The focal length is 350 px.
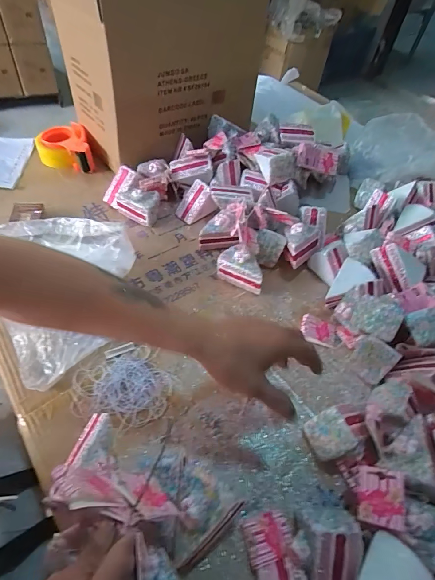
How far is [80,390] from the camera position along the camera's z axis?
0.494 metres

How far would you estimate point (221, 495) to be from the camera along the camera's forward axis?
13.63 inches

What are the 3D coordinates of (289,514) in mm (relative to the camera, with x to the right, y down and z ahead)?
(87, 271, 425)

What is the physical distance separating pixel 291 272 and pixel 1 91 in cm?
256.1

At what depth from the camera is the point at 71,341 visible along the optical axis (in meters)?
0.531

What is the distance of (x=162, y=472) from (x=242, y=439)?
0.139m

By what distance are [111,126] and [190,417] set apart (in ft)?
2.097

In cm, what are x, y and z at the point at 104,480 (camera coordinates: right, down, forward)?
(-10.4, 17.6, 32.3)

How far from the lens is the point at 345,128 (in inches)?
39.51

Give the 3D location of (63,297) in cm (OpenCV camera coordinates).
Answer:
(-15.4, 0.8, 34.8)

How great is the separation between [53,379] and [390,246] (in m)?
0.567

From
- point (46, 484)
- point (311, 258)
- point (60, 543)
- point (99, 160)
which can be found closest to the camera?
point (60, 543)

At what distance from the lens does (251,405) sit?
1.656ft

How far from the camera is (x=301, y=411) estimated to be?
1.630ft

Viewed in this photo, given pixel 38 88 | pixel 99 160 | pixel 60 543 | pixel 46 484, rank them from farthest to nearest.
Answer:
pixel 38 88, pixel 99 160, pixel 46 484, pixel 60 543

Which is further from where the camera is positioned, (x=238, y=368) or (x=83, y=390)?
(x=83, y=390)

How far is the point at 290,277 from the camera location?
68.2cm

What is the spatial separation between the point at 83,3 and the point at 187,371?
650 mm

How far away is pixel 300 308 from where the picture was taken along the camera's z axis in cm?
63.2

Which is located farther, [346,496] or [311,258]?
[311,258]

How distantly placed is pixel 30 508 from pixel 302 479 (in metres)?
0.359

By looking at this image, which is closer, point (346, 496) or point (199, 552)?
point (199, 552)

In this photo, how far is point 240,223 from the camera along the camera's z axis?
0.636 meters
